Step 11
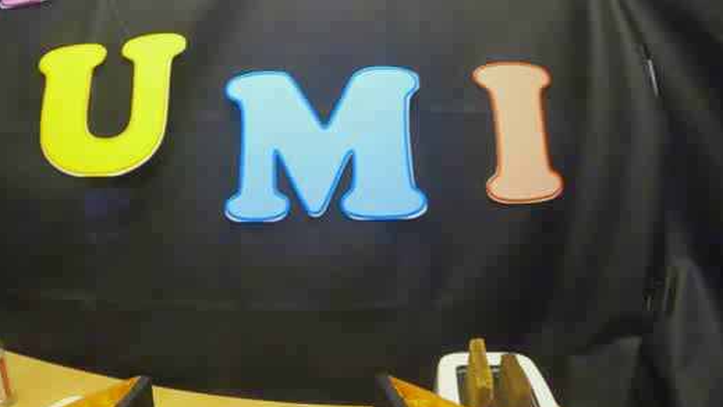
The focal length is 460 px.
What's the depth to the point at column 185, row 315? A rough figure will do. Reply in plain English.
From the lens, the point at column 185, row 315 is about 715mm away.

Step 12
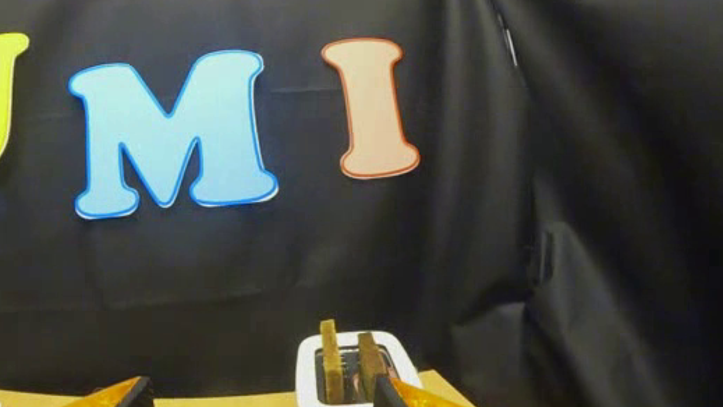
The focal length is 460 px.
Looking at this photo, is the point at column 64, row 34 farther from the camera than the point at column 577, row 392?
no

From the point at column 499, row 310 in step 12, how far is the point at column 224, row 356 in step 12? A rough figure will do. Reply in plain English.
A straight line from the point at column 499, row 310 in step 12 to the point at column 224, row 356 in step 12 would be 537mm long.

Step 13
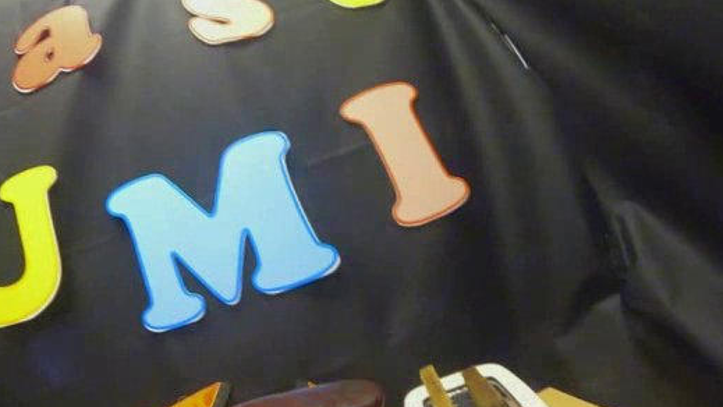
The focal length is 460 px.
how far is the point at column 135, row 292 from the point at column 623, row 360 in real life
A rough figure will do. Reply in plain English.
The straight-line distance between the point at column 623, row 360 and the point at column 135, row 292 is 899mm.

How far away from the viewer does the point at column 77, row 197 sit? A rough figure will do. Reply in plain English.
The point at column 77, row 197 lies at roughly 659mm from the camera.

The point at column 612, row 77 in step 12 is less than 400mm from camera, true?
no

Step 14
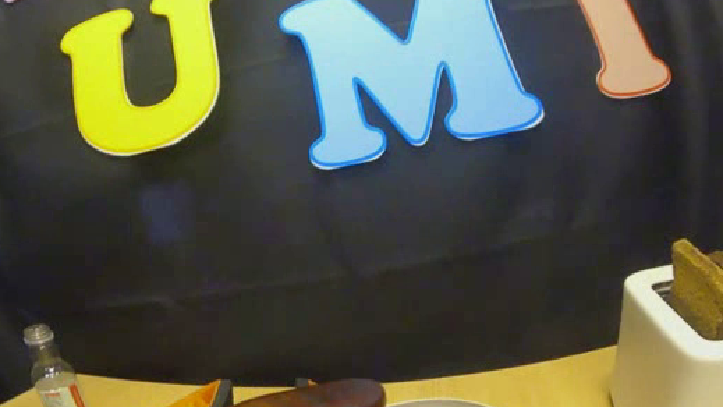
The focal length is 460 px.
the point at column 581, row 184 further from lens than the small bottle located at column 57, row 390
yes

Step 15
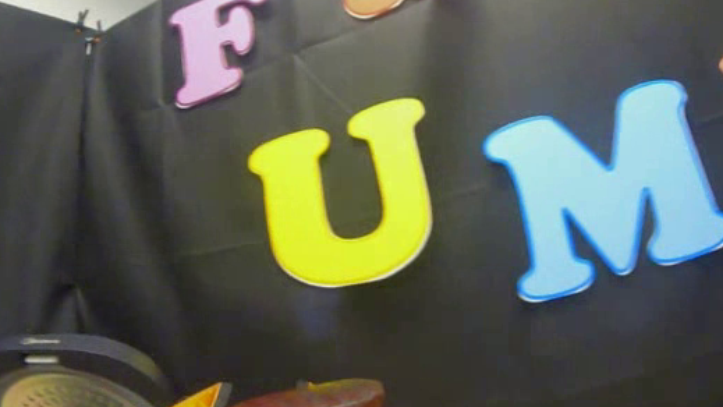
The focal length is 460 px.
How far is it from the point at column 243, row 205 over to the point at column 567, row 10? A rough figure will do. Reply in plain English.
distance from the point at column 243, row 205 to the point at column 567, row 10 is roughly 709mm

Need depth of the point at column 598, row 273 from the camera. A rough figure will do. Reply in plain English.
The depth of the point at column 598, row 273 is 574mm.

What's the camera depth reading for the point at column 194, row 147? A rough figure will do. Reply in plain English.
Measured from the camera, the point at column 194, row 147 is 833mm away.

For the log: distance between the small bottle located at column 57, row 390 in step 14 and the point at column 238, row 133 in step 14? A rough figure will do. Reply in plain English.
Taking depth into account, the small bottle located at column 57, row 390 in step 14 and the point at column 238, row 133 in step 14 are 476mm apart.

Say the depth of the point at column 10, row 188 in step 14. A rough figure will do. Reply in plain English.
Looking through the camera, the point at column 10, row 188 in step 14 is about 630mm away.

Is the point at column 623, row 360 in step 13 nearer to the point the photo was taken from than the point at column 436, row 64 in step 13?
yes

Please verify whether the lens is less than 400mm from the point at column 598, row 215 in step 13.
no

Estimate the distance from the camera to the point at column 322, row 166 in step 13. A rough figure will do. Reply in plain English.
The point at column 322, row 166 in step 13 appears at a camera distance of 774mm.

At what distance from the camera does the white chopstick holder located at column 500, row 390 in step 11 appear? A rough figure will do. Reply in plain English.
Measured from the camera, the white chopstick holder located at column 500, row 390 in step 11 is 396mm away.

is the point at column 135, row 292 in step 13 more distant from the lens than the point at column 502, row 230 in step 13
no

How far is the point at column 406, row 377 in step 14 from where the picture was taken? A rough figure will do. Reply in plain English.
In camera coordinates, the point at column 406, row 377 in step 14 has a depth of 626mm.

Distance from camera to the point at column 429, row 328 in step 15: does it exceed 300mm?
yes

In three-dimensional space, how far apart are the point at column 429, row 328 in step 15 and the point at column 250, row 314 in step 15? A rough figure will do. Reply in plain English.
The point at column 429, row 328 in step 15 and the point at column 250, row 314 in step 15 sit about 305mm from each other.

